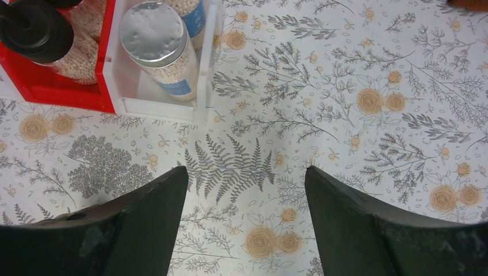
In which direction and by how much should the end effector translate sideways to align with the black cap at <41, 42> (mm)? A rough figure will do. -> Left 212 mm.
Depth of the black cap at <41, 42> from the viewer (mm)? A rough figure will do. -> Approx. 256 mm.
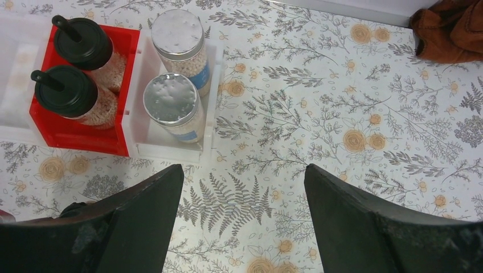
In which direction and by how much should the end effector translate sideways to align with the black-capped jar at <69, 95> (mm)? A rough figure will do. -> Left 210 mm.
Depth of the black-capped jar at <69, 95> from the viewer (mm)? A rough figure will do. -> Approx. 295 mm.
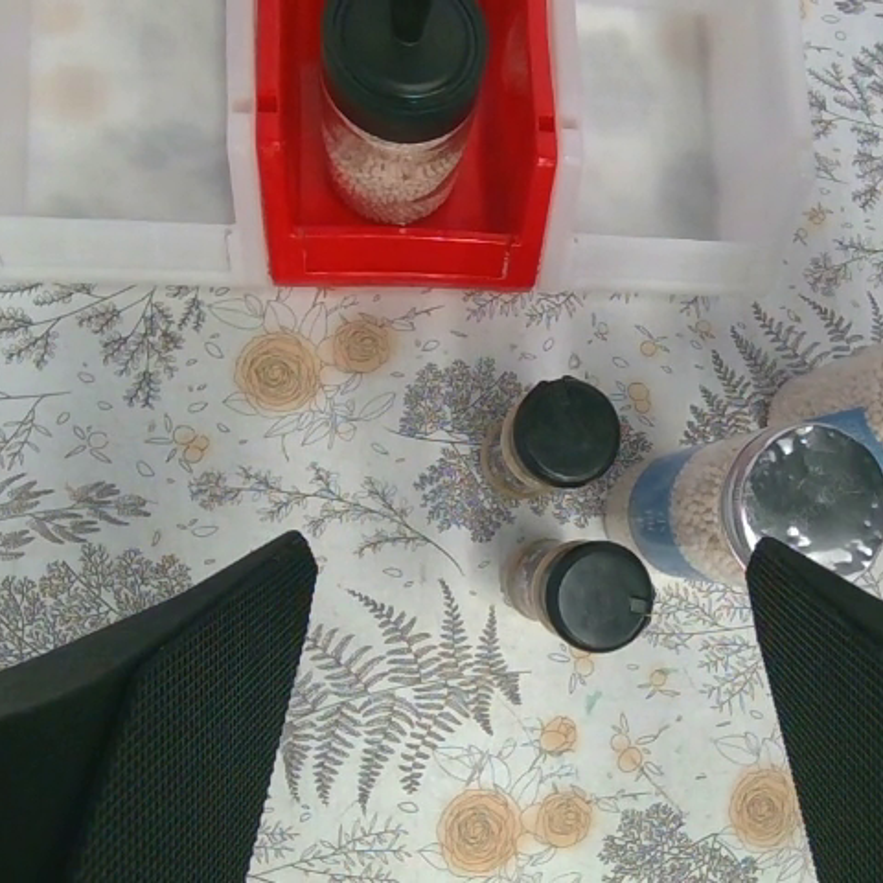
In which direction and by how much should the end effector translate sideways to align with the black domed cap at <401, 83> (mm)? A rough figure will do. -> Left 50 mm.
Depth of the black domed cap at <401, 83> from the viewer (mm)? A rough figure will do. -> Approx. 286 mm.
